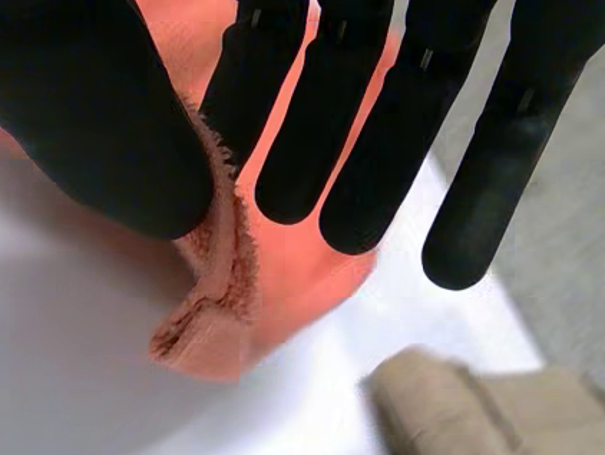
The range from the camera to the point at (182, 422) is 17 cm.
The range from the camera to the point at (376, 144) is 13 cm.
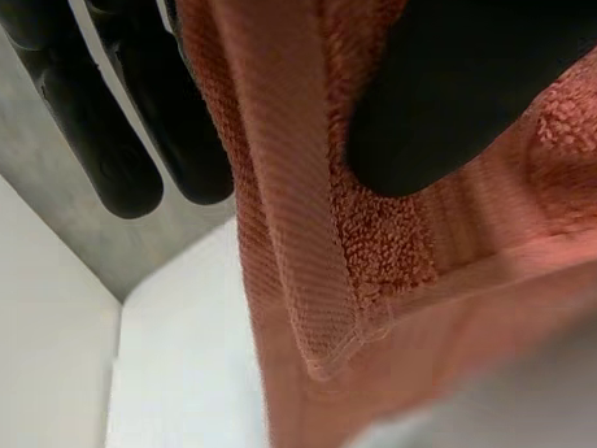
The range from the camera to the point at (31, 248) is 61 cm.
The range from the camera to the point at (565, 440) is 28 cm.
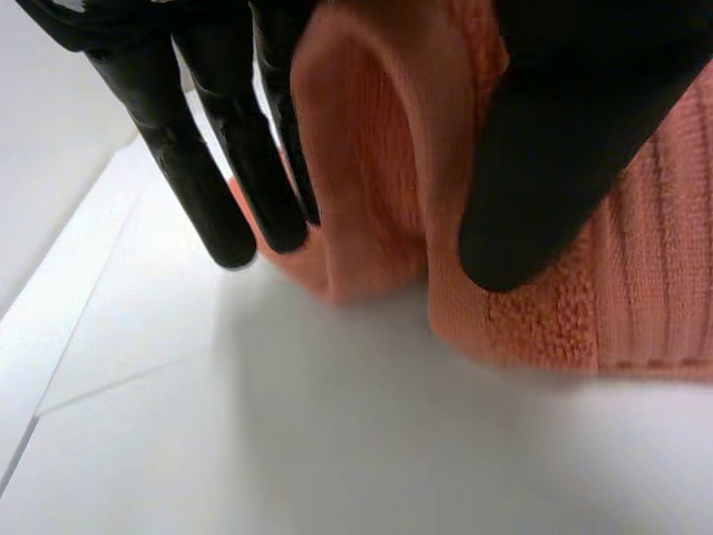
The range from the camera to the point at (491, 312) is 11 cm.
The range from the camera to the point at (132, 191) is 36 cm.
